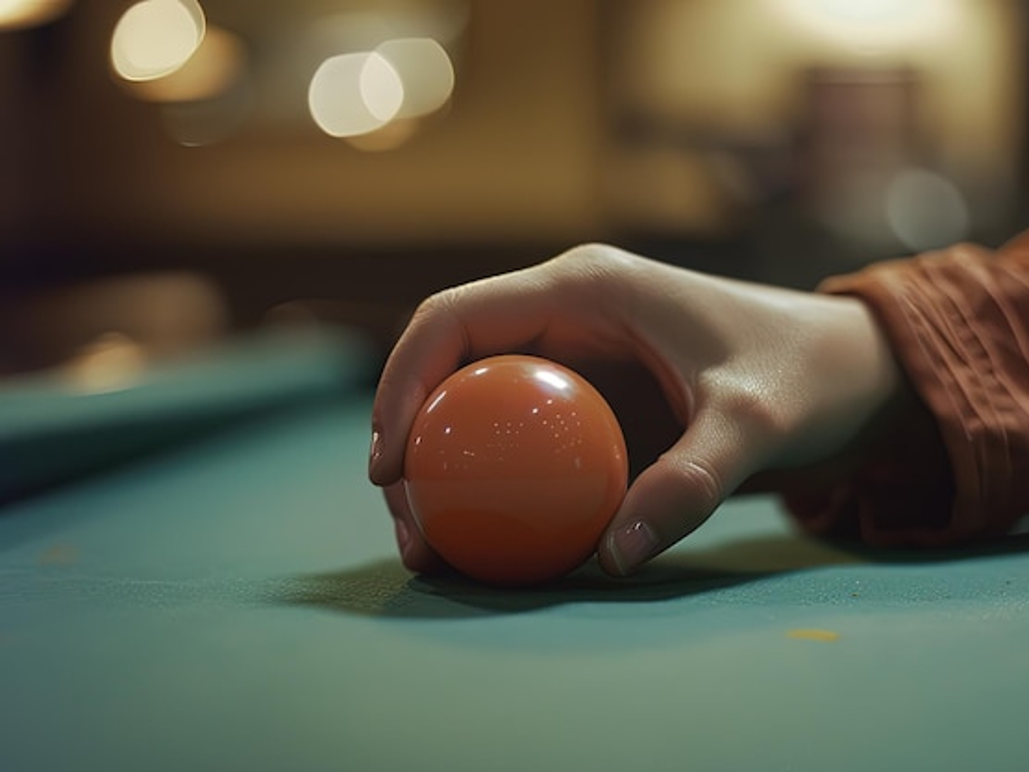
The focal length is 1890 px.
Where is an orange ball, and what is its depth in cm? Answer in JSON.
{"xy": [515, 469], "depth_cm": 46.6}
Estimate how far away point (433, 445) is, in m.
0.472
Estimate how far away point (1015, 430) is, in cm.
53.6
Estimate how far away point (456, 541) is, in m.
0.478
